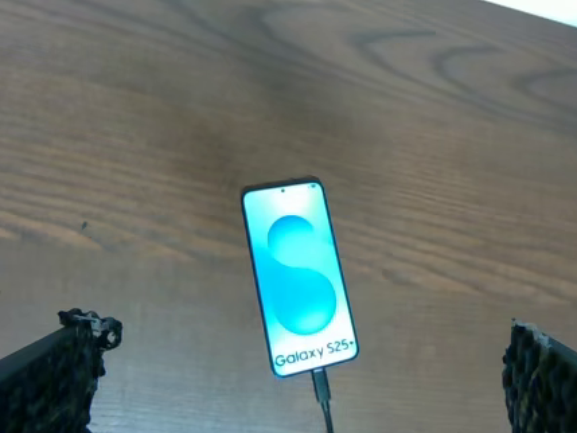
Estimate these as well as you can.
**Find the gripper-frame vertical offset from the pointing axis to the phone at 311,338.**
19.2 centimeters down.

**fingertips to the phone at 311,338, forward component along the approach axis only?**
20.5 centimeters.

